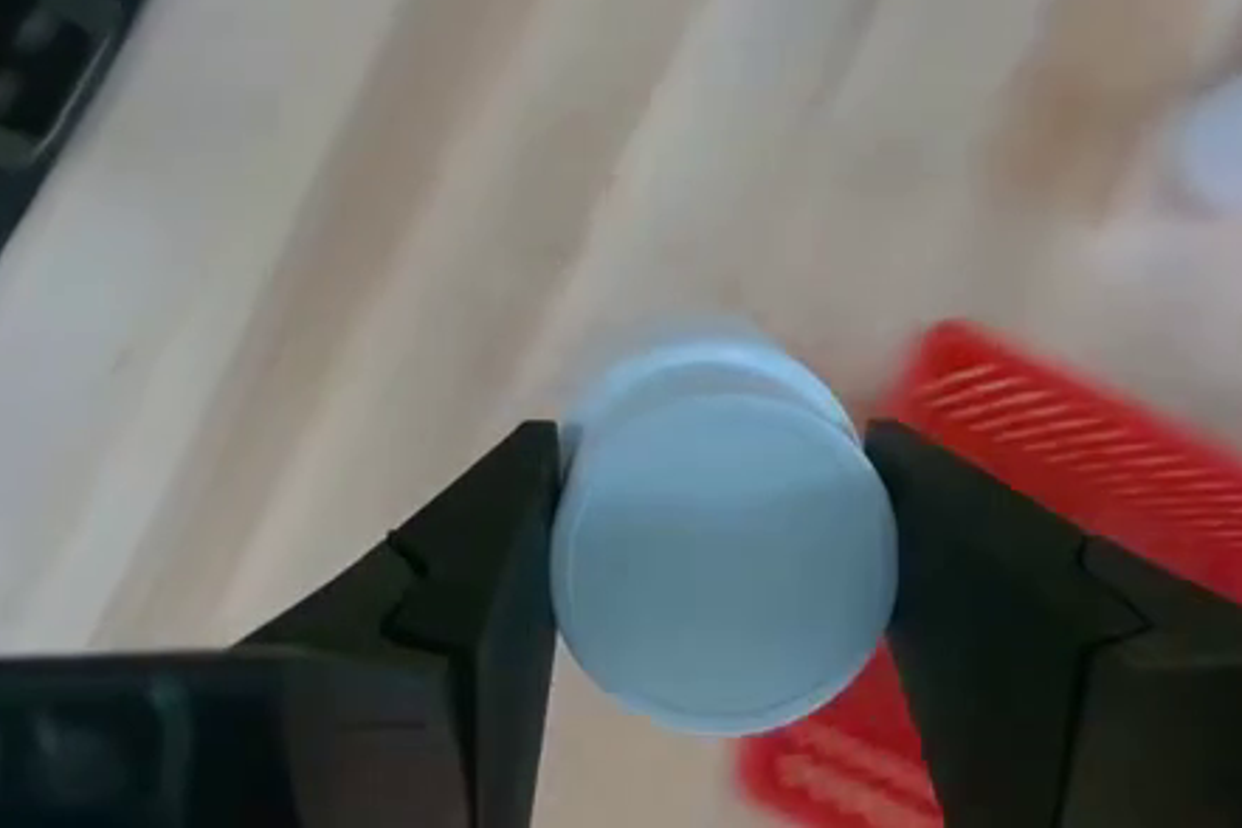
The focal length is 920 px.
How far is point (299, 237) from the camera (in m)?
0.253
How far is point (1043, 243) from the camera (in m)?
0.265
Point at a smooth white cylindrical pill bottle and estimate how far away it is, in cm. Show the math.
Location: (719, 530)
Edges: (723, 339), (723, 736)
Size in pixels = 736 - 339 = 397 px
True size ≈ 4.4 cm
Depth = focal length · true size / size in pixels = 920 · 4.4 / 397 = 10.2 cm
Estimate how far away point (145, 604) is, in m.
0.242
